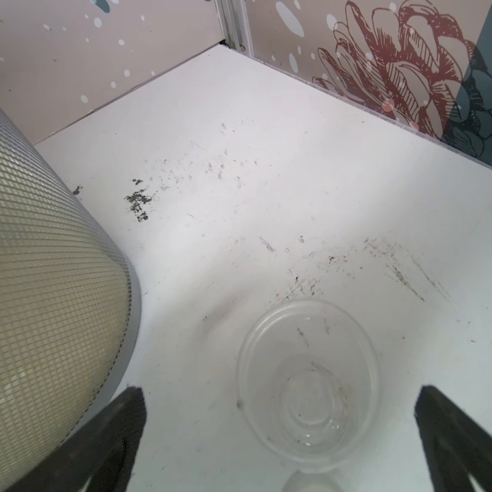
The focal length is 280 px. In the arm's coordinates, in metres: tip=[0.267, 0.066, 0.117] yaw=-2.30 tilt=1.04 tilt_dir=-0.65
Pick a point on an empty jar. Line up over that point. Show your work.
Empty jar: at (308, 375)
Going straight down, the gripper lands at: (303, 417)
Offset right in the image ≈ 0.004 m
Offset up in the image ≈ 0.025 m
Image right, in the arm's axes = (cos(yaw), sin(yaw)) = (cos(-2.30), sin(-2.30)) = (-0.666, -0.746)
Image up, in the arm's axes = (-sin(yaw), cos(yaw)) = (0.746, -0.666)
Move = offset right * image right + offset up * image up = 0.004 * (-0.666, -0.746) + 0.025 * (0.746, -0.666) = (0.016, -0.020) m
Target = tip + move = (0.267, 0.066) + (0.016, -0.020) = (0.283, 0.046) m
Length of the move = sqrt(0.016^2 + (-0.020)^2) = 0.026 m
Lined up before moving (within 0.02 m)? 0.026 >= 0.02, so no
